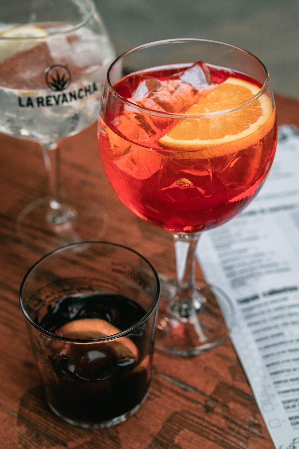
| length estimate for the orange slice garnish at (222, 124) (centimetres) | 7 |
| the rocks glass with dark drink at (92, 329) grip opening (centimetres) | 8 |
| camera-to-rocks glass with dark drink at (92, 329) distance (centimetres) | 45 |
